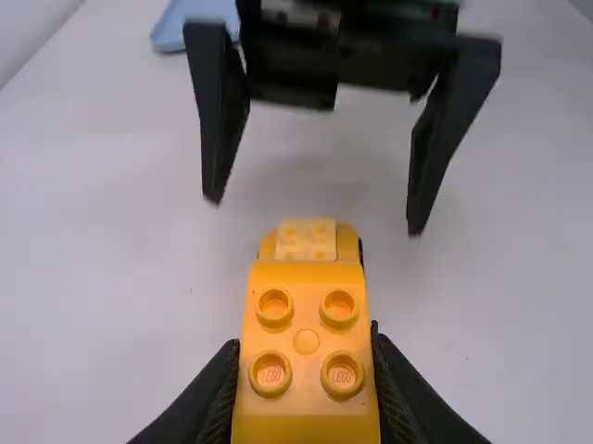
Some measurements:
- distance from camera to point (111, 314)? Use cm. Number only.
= 22.6
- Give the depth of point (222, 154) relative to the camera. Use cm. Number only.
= 17.0
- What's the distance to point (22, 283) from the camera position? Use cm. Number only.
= 25.1
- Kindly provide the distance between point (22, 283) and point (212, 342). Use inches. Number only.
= 6.1
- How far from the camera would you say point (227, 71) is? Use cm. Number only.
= 16.2
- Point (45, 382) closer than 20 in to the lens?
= Yes.
